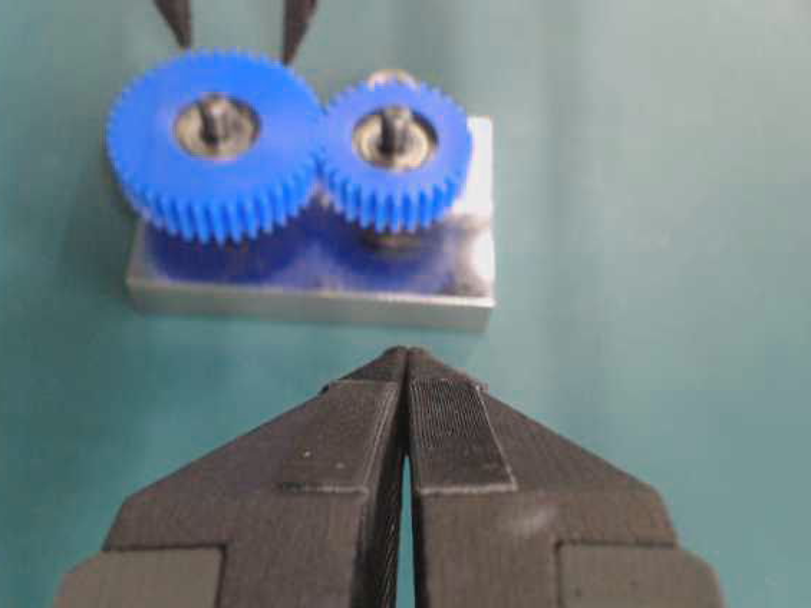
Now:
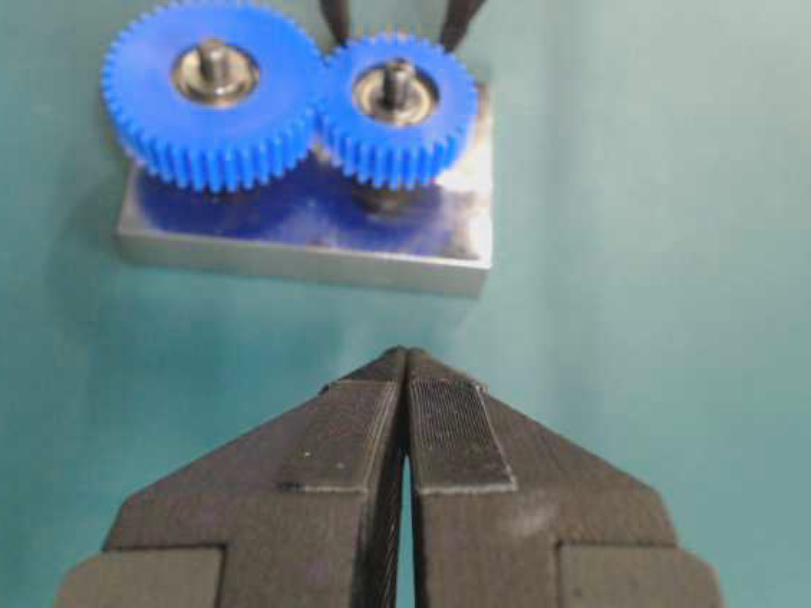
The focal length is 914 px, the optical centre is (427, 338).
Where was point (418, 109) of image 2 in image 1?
[417, 153]
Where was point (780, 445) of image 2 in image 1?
[789, 469]
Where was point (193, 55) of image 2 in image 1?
[193, 111]
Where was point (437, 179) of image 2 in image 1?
[437, 221]
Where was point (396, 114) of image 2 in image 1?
[396, 159]
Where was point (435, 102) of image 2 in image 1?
[434, 146]
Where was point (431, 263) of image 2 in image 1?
[435, 302]
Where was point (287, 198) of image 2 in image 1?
[292, 245]
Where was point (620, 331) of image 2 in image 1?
[625, 362]
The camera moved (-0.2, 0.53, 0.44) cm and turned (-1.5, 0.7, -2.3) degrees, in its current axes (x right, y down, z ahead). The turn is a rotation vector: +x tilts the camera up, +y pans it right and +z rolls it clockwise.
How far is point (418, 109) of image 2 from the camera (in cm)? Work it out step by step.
Same point in image 1: (417, 153)
Lens distortion: small
Without the rotation = (417, 153) rotated by (1.5, -0.7, 2.3) degrees = (414, 127)
Disparity in y = 127 - 109 = 18 px
Pixels from centre = 127 - 338 = -211 px
Depth = (focal length * move down - pixels from centre * move ahead) / disparity = (914 * 0.53 - (-211) * 0.44) / 18 = (484.42 - (-92.84)) / 18 = 577.26 / 18 = 32.1 cm
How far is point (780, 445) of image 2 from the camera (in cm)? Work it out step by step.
Same point in image 1: (789, 469)
Lens distortion: small
Without the rotation = (789, 469) rotated by (1.5, -0.7, 2.3) degrees = (770, 458)
Disparity in y = 458 - 445 = 13 px
Pixels from centre = 458 - 338 = 120 px
Depth = (focal length * move down - pixels from centre * move ahead) / disparity = (914 * 0.53 - 120 * 0.44) / 13 = (484.42 - 52.8) / 13 = 431.62 / 13 = 33.2 cm
